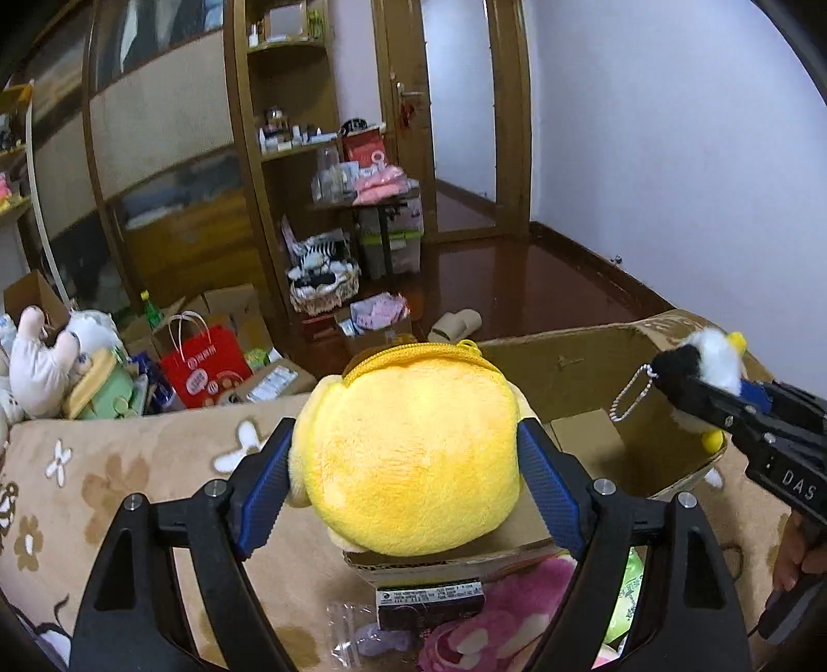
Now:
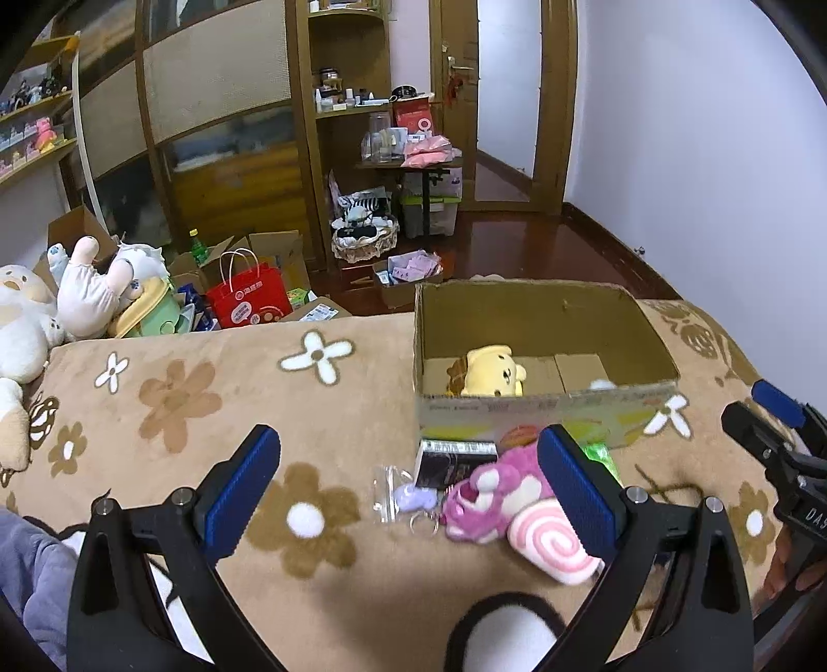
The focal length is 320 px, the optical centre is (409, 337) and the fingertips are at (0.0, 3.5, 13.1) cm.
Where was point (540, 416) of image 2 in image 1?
[536, 553]
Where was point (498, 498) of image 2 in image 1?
[489, 653]
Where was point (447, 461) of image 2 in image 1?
[415, 612]
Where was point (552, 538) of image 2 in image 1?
out of view
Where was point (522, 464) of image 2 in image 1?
[520, 605]
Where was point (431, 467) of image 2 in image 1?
[394, 616]
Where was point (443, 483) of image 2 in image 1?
[415, 626]
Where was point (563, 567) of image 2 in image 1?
out of view
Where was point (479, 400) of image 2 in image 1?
[443, 564]
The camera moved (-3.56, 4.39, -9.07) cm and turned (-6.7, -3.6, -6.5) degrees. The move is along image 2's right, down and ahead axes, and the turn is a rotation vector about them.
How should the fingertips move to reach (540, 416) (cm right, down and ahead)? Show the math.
Match in image 1: (536, 553)
Lens distortion: too large to triangulate
Depth by eye ≈ 23.0 cm
Right of the camera ≈ 10.3 cm
Down from the camera ≈ 6.2 cm
From the fingertips = (right, down, depth) - fingertips = (10.3, 6.2, 23.0) - (0.0, 3.5, 13.1) = (10.3, 2.7, 9.9) cm
Between the fingers? no
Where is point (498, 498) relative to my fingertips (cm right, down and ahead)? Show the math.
Match in image 1: (489, 653)
Lens distortion: too large to triangulate
Depth by eye ≈ 21.7 cm
Right of the camera ≈ 6.9 cm
Down from the camera ≈ 12.3 cm
From the fingertips = (right, down, depth) - fingertips = (6.9, 12.3, 21.7) - (0.0, 3.5, 13.1) = (6.9, 8.8, 8.6) cm
Between the fingers? no
